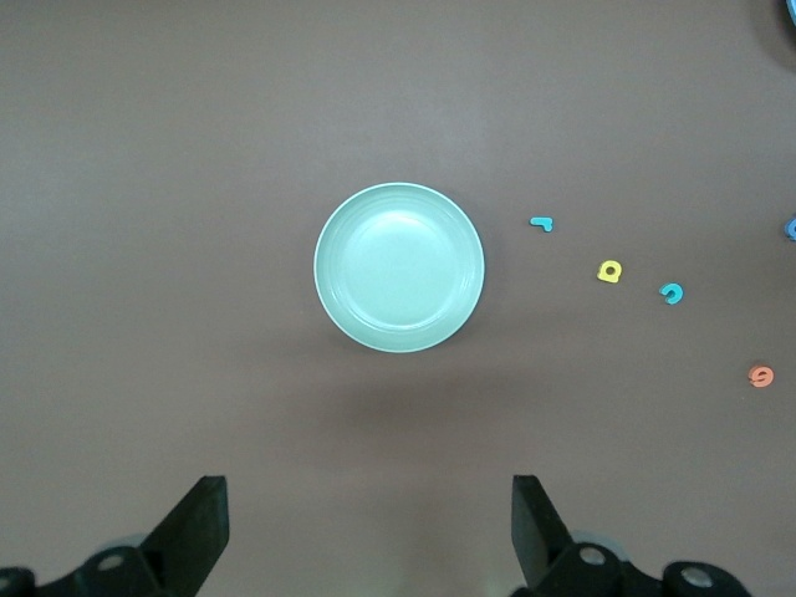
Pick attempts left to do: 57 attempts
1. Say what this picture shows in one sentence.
A mint green plate sits on a grey-brown surface, with several small colourful pieces to its right and two dark gripper fingers at the bottom.
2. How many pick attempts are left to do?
There are 57 attempts left to do.
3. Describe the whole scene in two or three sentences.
A mint green plate lies near the middle of a plain grey-brown surface. Small blue, yellow and orange pieces shaped like numbers or letters are scattered to its right, and a bit of something blue shows in the top right corner. Two dark gripper fingers reach in from the bottom edge.
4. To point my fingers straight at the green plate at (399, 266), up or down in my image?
up
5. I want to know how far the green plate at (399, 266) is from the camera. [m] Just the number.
0.575
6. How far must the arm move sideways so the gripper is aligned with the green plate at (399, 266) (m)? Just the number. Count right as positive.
0.007
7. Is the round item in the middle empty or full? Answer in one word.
Empty
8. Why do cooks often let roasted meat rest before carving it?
Resting helps the meat keep more of its juices when it is cut.
